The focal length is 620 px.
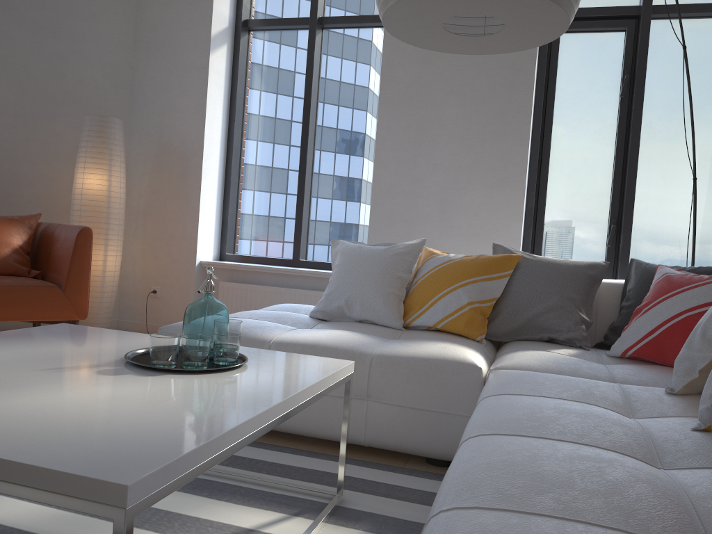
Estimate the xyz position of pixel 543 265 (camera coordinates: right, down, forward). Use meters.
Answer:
(0.86, 0.00, 2.82)

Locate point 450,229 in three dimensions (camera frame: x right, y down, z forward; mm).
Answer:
(614, -242, 4016)

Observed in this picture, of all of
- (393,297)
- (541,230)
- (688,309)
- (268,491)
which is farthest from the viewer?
(541,230)

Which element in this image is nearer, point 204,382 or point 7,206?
point 204,382

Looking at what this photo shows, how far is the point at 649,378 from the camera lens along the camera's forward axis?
6.85ft

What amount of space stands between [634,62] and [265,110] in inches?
106

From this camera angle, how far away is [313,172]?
478cm

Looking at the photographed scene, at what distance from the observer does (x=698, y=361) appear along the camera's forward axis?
69.8 inches

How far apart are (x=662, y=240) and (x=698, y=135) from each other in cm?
71

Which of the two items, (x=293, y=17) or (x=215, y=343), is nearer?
(x=215, y=343)

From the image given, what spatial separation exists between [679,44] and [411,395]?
3264 mm

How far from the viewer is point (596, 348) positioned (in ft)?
9.26

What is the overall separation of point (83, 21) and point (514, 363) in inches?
160

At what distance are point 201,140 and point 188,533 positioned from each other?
11.2ft

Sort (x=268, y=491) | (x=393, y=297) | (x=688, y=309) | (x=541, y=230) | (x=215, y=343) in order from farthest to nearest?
(x=541, y=230) > (x=393, y=297) > (x=688, y=309) > (x=268, y=491) > (x=215, y=343)

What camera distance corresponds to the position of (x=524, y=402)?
1.59 meters

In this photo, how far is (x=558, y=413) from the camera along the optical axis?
1478mm

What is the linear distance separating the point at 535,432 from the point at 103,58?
4.39 meters

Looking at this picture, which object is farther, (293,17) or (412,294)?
(293,17)

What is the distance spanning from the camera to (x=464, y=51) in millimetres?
2024

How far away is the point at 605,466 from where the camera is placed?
1.12 m

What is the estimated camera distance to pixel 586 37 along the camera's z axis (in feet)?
13.8

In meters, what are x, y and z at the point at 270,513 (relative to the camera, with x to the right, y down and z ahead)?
(-0.25, 0.71, 1.77)
